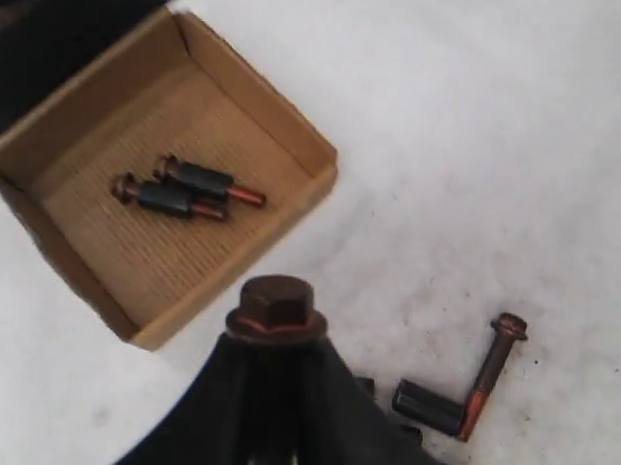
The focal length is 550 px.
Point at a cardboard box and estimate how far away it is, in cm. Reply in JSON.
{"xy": [128, 264], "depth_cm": 35.0}
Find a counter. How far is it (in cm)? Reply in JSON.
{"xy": [488, 105], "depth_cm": 36.7}
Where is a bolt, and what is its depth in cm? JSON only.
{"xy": [276, 310], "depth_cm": 10.1}
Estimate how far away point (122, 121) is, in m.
0.384
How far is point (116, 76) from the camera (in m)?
0.366
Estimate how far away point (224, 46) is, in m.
0.351
